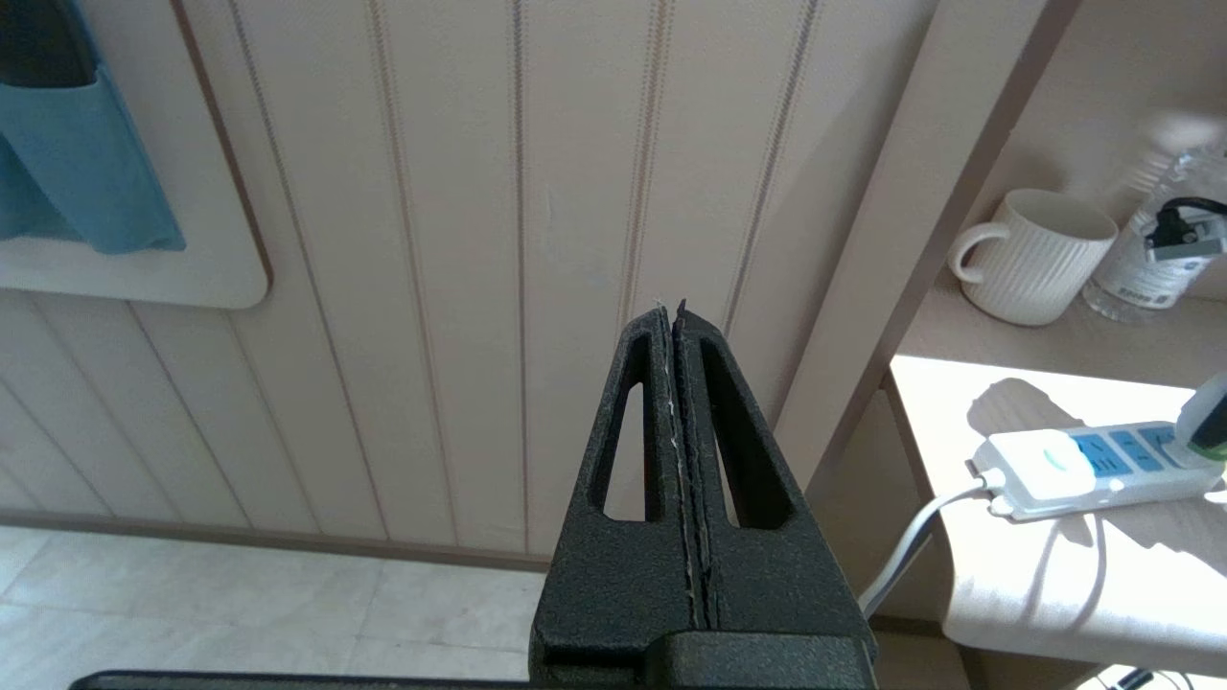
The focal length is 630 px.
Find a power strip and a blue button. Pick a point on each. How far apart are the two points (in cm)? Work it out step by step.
Power strip: at (1088, 468), depth ≈ 42.1 cm
Blue button: at (1122, 437), depth ≈ 43.9 cm
Offset across the image ≈ 4.3 cm
Depth offset = 43.9 − 42.1 = 1.8 cm
Distance = √(offset across the image² + depth offset²) = √(4.3² + 1.8²) = 4.7 cm
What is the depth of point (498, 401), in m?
0.852
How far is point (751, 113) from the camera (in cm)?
54.5
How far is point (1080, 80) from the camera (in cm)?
55.1
